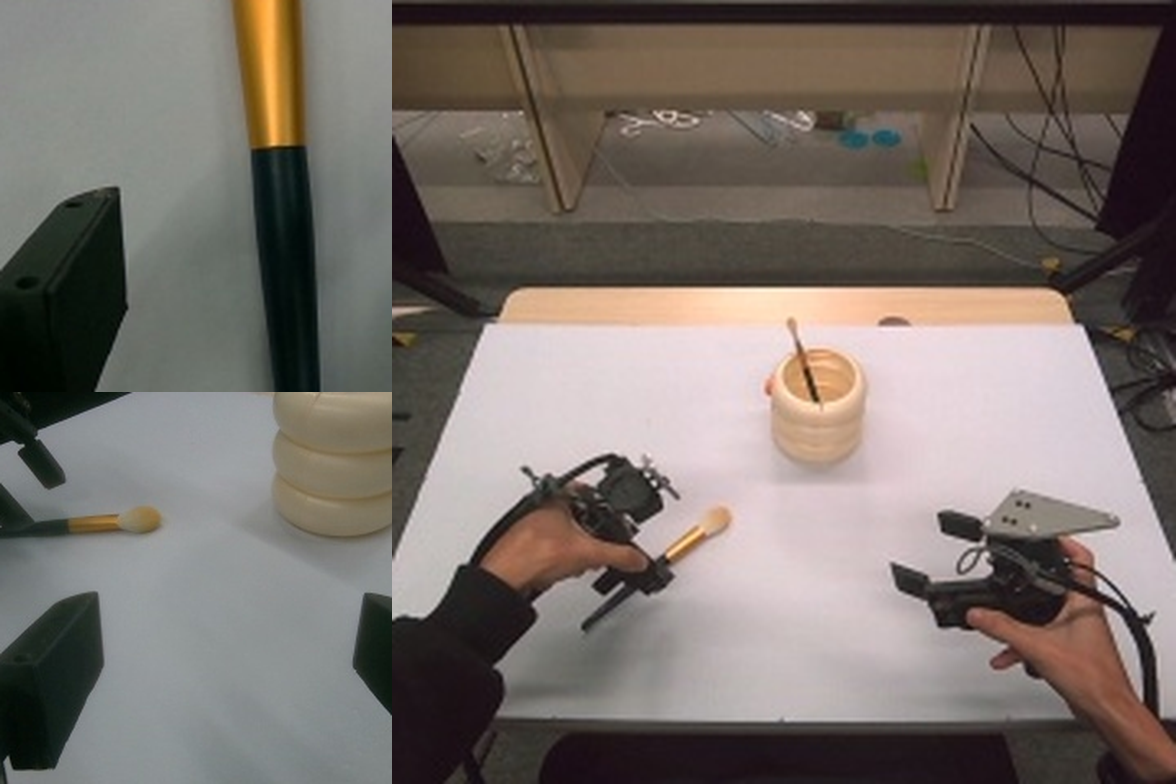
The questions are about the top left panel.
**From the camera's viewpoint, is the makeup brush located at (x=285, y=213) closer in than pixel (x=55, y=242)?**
no

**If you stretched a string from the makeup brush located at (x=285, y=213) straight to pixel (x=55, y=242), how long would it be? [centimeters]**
~6.0 centimeters

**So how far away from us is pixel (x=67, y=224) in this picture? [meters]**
~0.086 meters

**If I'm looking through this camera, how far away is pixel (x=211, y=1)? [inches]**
~5.3 inches

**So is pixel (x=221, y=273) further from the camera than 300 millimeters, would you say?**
no

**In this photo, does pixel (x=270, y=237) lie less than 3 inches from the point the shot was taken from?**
no

